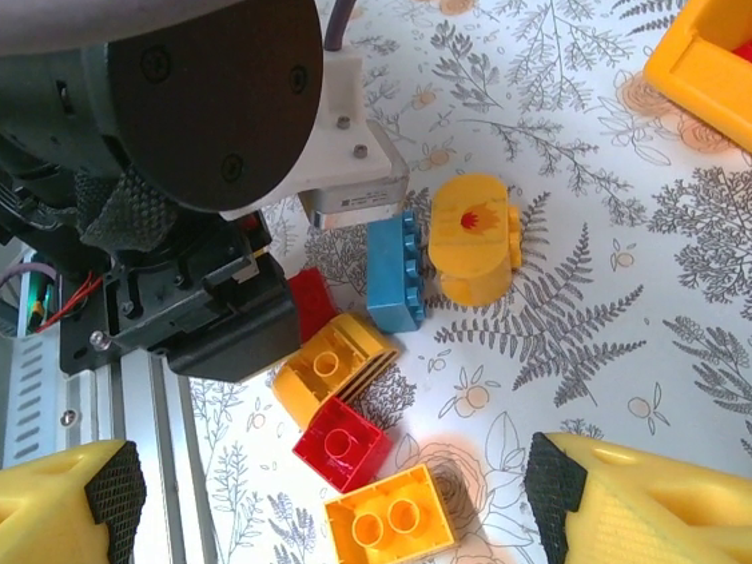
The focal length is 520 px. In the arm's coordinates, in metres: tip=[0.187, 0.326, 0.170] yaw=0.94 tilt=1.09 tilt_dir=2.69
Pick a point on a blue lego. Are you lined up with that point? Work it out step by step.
Blue lego: pixel (392, 270)
Spot straight below the gripper: (452, 552)
Offset right in the image ≈ -0.009 m
Offset up in the image ≈ 0.124 m
Image right, in the arm's axes = (cos(yaw), sin(yaw)) = (cos(0.94), sin(0.94)) = (0.590, 0.808)
Image up, in the arm's axes = (-sin(yaw), cos(yaw)) = (-0.808, 0.590)
Move = offset right × image right + offset up × image up = -0.009 × (0.590, 0.808) + 0.124 × (-0.808, 0.590) = (-0.106, 0.066) m
New position = tip + move = (0.187, 0.326) + (-0.106, 0.066) = (0.081, 0.392) m
Length of the move = √((-0.106)² + 0.066²) = 0.125 m
Lined up (within 0.02 m)? 0.125 ≥ 0.02, so no
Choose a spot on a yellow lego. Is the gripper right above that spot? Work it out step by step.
Yellow lego: pixel (390, 521)
Spot straight below the gripper: (452, 552)
Offset right in the image ≈ -0.022 m
Offset up in the image ≈ 0.011 m
Image right, in the arm's axes = (cos(yaw), sin(yaw)) = (cos(0.94), sin(0.94)) = (0.590, 0.808)
Image up, in the arm's axes = (-sin(yaw), cos(yaw)) = (-0.808, 0.590)
Move = offset right × image right + offset up × image up = -0.022 × (0.590, 0.808) + 0.011 × (-0.808, 0.590) = (-0.022, -0.011) m
New position = tip + move = (0.187, 0.326) + (-0.022, -0.011) = (0.165, 0.315) m
Length of the move = √((-0.022)² + (-0.011)²) = 0.025 m
Lined up (within 0.02 m)? 0.025 ≥ 0.02, so no
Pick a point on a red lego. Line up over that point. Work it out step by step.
Red lego: pixel (350, 441)
Spot straight below the gripper: (452, 552)
Offset right in the image ≈ -0.037 m
Offset up in the image ≈ 0.046 m
Image right, in the arm's axes = (cos(yaw), sin(yaw)) = (cos(0.94), sin(0.94)) = (0.590, 0.808)
Image up, in the arm's axes = (-sin(yaw), cos(yaw)) = (-0.808, 0.590)
Move = offset right × image right + offset up × image up = -0.037 × (0.590, 0.808) + 0.046 × (-0.808, 0.590) = (-0.059, -0.003) m
New position = tip + move = (0.187, 0.326) + (-0.059, -0.003) = (0.128, 0.323) m
Length of the move = √((-0.059)² + (-0.003)²) = 0.059 m
Lined up before the move (within 0.02 m)? 0.059 ≥ 0.02, so no
